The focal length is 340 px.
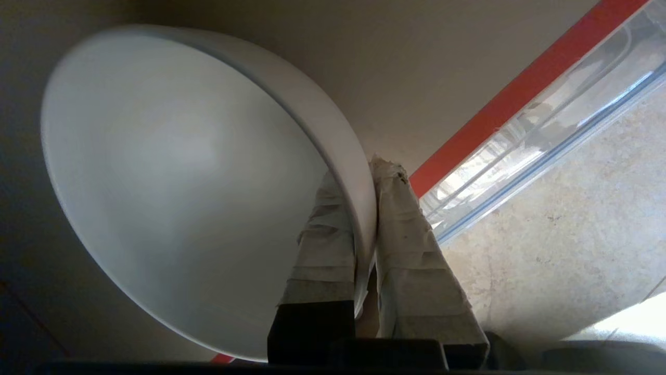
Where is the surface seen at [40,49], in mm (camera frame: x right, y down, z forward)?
(-162, -76, 180)

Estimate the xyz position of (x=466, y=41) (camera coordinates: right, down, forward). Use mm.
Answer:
(42, -48, 108)

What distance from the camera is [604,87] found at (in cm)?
25.3

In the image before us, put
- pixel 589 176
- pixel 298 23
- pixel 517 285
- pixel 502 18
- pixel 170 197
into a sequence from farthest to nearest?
pixel 517 285, pixel 589 176, pixel 170 197, pixel 298 23, pixel 502 18

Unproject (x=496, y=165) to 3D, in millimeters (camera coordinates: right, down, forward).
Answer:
(146, -21, 304)

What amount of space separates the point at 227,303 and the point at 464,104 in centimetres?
13.0

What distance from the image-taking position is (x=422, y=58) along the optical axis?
0.115 m

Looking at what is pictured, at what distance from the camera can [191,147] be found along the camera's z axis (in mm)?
148

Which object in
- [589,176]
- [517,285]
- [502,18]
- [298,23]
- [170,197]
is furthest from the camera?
[517,285]

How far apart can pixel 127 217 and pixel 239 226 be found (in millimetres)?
47

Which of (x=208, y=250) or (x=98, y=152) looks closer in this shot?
(x=98, y=152)

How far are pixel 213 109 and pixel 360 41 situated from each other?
66 mm

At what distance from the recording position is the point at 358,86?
0.422ft

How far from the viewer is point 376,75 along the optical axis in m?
0.124

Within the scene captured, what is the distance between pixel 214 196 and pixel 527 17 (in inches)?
5.48

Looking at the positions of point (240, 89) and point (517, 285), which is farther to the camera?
point (517, 285)

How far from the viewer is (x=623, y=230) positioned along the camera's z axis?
0.527 metres

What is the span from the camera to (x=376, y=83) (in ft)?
0.410

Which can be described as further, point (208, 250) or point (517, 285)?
point (517, 285)

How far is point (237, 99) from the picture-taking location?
13.6cm

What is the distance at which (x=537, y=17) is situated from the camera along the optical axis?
0.100 metres

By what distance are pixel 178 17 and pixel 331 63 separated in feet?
0.244

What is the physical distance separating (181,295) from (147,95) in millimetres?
87
